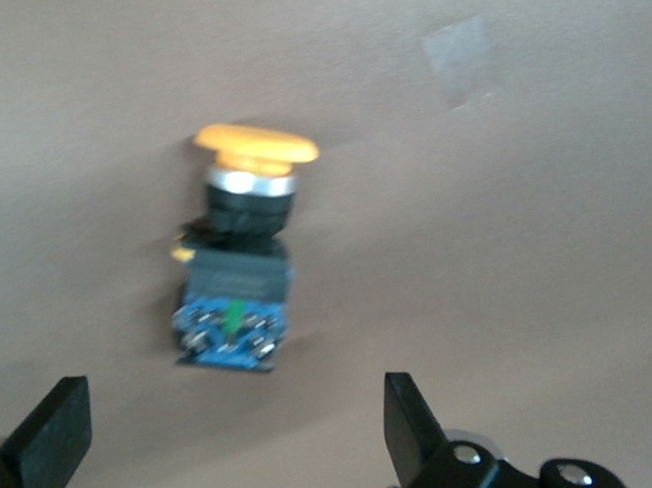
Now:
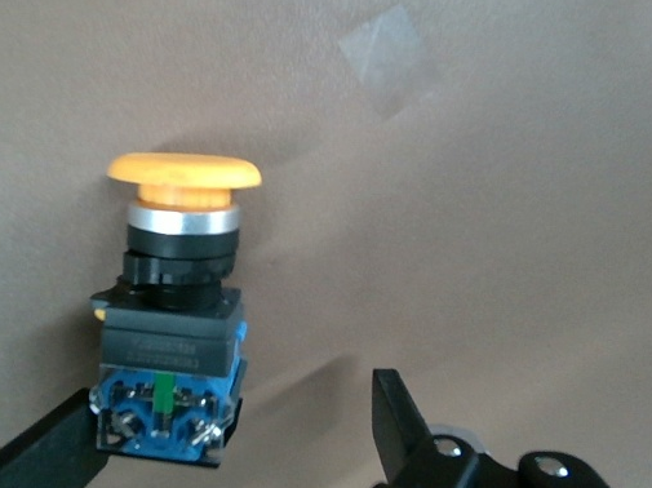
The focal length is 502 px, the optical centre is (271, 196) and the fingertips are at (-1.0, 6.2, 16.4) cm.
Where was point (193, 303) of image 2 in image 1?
[257, 249]
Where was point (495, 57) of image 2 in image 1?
[549, 72]
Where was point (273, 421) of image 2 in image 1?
[303, 357]
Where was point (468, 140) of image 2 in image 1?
[513, 138]
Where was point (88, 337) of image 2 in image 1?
[167, 271]
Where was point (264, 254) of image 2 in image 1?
[310, 223]
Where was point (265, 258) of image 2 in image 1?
[311, 226]
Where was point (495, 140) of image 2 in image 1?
[536, 141]
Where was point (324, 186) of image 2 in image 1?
[379, 164]
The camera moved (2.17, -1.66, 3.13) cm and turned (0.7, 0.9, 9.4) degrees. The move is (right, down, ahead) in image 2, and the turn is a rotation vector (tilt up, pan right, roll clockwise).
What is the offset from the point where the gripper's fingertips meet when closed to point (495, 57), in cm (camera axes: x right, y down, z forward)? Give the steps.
In image 1: (549, 72)
Lens distortion: small
Corrected for the turn = (549, 72) rotated by (-0.7, -0.9, -9.4) degrees = (515, 37)
Disparity in x = 515 - 495 = 20 px
Pixels from centre = 515 - 271 = 244 px
Depth = (focal length * move right - pixels from centre * move ahead) / disparity = (502 * 2.17 - 244 * 3.13) / 20 = (1089.34 - 763.72) / 20 = 325.62 / 20 = 16.3 cm
Right of the camera = (x - centre x) * depth / focal length = (495 - 271) * 16.3 / 502 = 7.3 cm
Down from the camera = (y - centre y) * depth / focal length = (57 - 196) * 16.3 / 502 = -4.5 cm
Offset = (right, down, depth) - fingertips = (7.3, -4.5, 16.3) - (-1.0, 6.2, 16.4) = (8.3, -10.7, -0.1) cm
Between the fingers? no
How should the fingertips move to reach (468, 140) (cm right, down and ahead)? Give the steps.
In image 1: (513, 138)
Lens distortion: small
Corrected for the turn = (513, 138) rotated by (-0.7, -0.9, -9.4) degrees = (491, 107)
Disparity in y = 107 - 140 = -33 px
Pixels from centre = 107 - 196 = -89 px
Depth = (focal length * move down - pixels from centre * move ahead) / disparity = (502 * (-1.66) - (-89) * 3.13) / (-33) = (-833.32 - (-278.57)) / (-33) = -554.75 / (-33) = 16.8 cm
Right of the camera = (x - centre x) * depth / focal length = (468 - 271) * 16.8 / 502 = 6.6 cm
Down from the camera = (y - centre y) * depth / focal length = (140 - 196) * 16.8 / 502 = -1.9 cm
Offset = (right, down, depth) - fingertips = (6.6, -1.9, 16.8) - (-1.0, 6.2, 16.4) = (7.6, -8.1, 0.4) cm
Between the fingers? no
